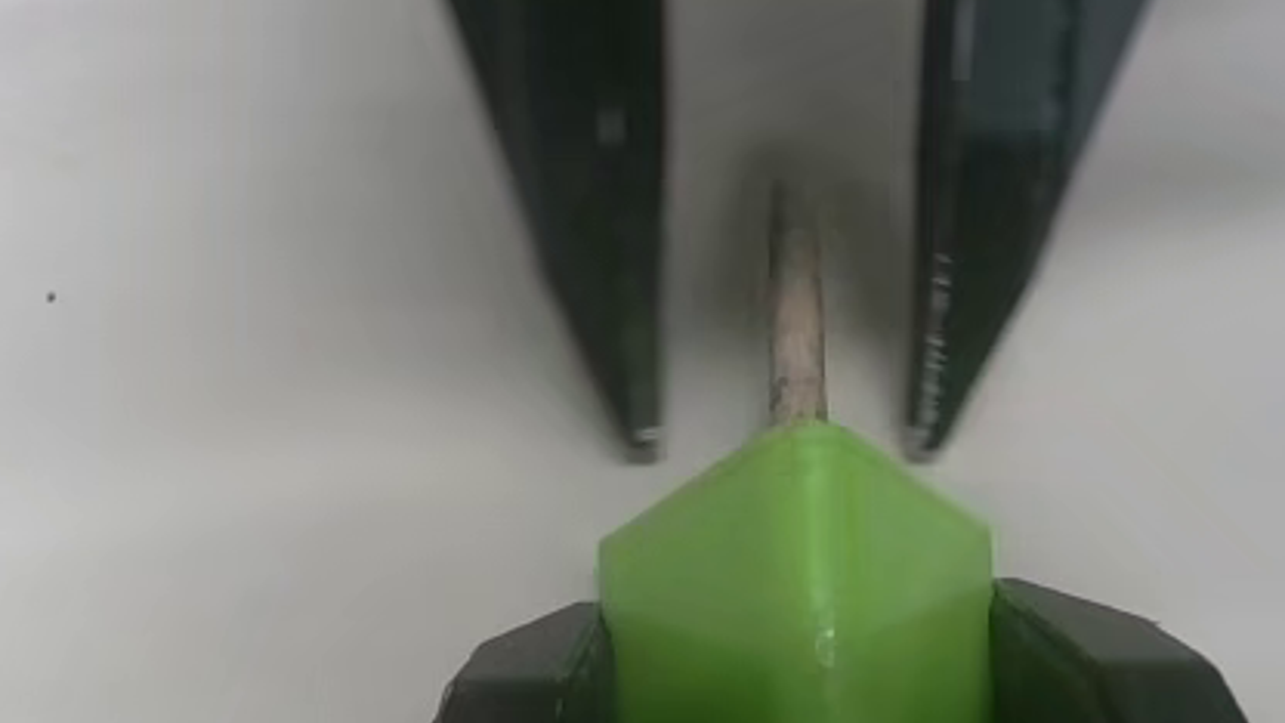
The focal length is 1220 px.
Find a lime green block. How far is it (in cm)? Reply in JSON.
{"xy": [792, 665], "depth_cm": 7.9}
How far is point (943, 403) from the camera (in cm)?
10.1
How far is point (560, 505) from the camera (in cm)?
10.5
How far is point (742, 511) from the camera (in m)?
0.09
